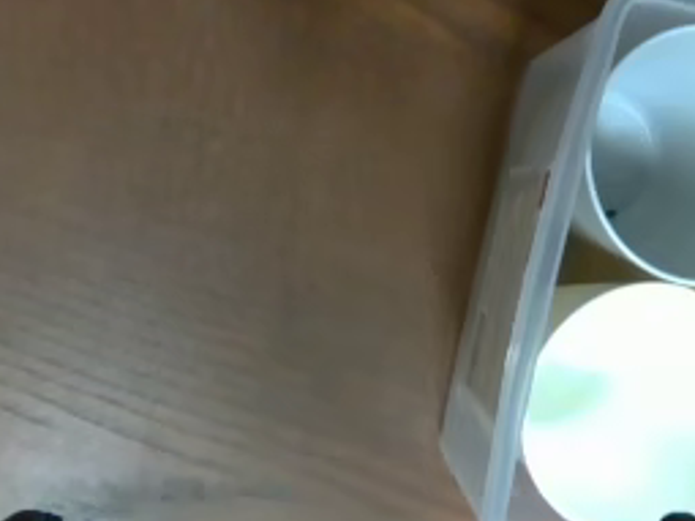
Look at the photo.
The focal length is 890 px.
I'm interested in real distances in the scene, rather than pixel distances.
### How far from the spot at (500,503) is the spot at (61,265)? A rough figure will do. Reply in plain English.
Estimated: 7in.

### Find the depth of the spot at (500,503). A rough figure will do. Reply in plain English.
Close to 10in.

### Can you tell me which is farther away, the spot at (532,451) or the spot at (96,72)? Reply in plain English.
I'd go with the spot at (96,72).

